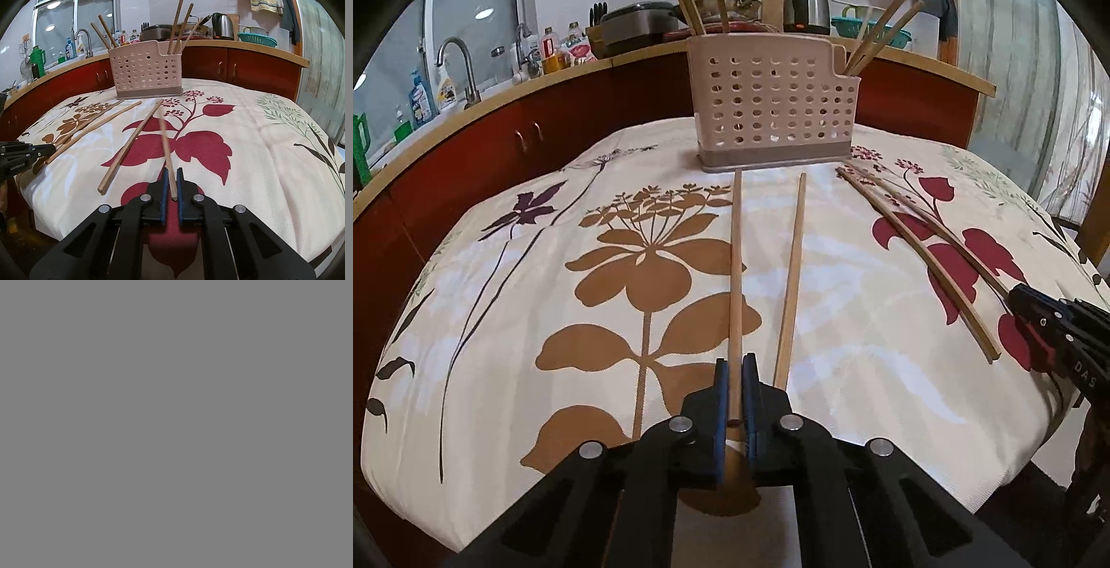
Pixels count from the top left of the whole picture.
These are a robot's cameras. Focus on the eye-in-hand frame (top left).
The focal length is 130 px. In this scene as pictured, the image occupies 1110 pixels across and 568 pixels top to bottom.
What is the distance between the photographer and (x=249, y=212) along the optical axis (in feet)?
0.20

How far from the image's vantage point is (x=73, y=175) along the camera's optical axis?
132 mm

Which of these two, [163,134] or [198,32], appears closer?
[163,134]

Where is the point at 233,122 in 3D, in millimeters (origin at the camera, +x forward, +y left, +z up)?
(205, -101, 28)

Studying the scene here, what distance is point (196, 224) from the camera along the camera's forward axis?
0.07 metres

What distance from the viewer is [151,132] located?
0.20 m

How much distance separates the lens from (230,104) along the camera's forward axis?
0.27 m

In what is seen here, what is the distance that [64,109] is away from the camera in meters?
0.35

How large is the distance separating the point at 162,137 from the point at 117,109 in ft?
0.54

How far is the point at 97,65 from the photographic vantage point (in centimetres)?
70.3

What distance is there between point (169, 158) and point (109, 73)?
93.5 centimetres

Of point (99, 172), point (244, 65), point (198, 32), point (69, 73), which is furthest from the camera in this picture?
point (198, 32)

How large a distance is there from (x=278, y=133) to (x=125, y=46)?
1.199 ft

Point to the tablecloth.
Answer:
[259,134]

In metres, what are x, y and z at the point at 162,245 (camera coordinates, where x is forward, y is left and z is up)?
(0.076, 0.008, -0.078)

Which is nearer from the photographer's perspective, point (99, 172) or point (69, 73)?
point (99, 172)

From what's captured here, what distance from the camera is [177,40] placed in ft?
0.87

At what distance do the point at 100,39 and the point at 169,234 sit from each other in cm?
182.3
